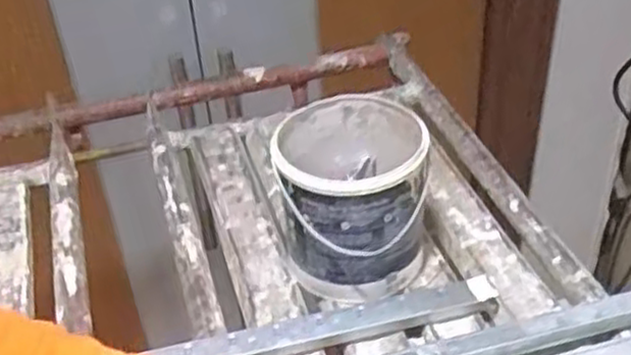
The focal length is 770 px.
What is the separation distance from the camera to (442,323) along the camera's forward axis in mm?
928

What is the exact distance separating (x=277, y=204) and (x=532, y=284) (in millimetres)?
399

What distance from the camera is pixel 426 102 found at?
1.32 metres

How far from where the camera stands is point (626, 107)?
2.35m

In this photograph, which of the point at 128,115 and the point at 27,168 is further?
the point at 128,115

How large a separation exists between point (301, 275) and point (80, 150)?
63.6cm

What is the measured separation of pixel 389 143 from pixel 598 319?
339 millimetres

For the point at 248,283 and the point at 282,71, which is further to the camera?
the point at 282,71

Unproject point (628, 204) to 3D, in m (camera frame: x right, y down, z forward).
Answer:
(1.042, 0.090, 2.531)

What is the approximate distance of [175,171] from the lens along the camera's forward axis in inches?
47.70

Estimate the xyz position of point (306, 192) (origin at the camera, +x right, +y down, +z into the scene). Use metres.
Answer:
(-0.010, 0.017, 0.883)

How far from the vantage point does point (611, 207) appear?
8.427ft

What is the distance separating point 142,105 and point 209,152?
0.24m

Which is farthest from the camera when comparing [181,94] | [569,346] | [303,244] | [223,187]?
[181,94]

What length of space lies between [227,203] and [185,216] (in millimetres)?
66

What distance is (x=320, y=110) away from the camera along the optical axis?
100.1cm

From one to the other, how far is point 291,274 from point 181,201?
0.25m

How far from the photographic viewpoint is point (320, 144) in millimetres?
1023

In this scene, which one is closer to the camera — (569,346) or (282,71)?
(569,346)

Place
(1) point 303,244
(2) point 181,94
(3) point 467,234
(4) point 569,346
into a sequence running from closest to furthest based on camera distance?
(4) point 569,346 → (1) point 303,244 → (3) point 467,234 → (2) point 181,94

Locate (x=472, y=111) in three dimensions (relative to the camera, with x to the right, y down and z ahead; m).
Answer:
(0.481, -0.201, 2.357)

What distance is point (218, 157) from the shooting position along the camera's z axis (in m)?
1.23

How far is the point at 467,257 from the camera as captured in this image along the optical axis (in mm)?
1022
